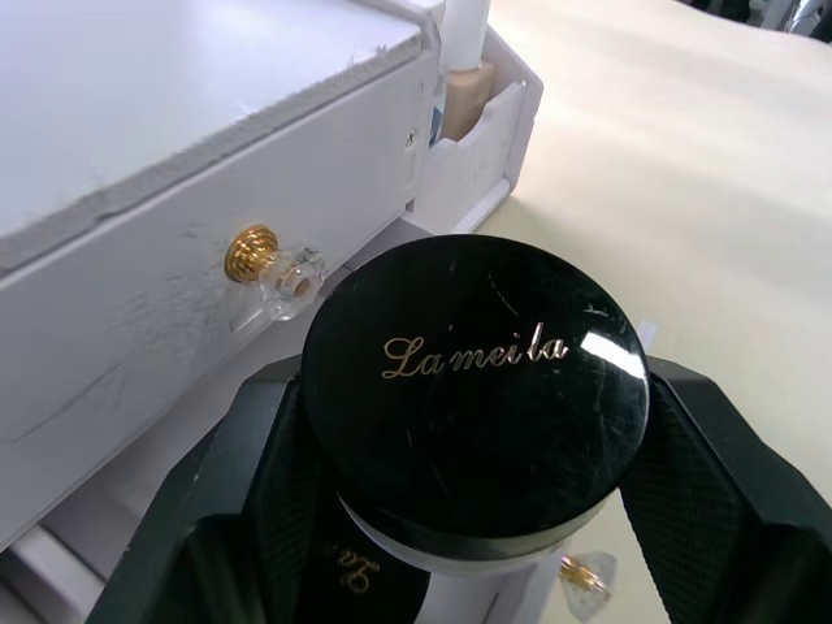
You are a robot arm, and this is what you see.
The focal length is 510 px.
the gold knob at pixel [254, 251] measured length - 0.014 meters
nearest pick (the peach bottle at pixel [468, 78], the black compact at pixel [473, 391]) - the black compact
the gold knob at pixel [254, 251] camera distance - 0.108 meters
point-to-point distance the black compact at pixel [473, 391]–the peach bottle at pixel [468, 78] - 0.190 meters
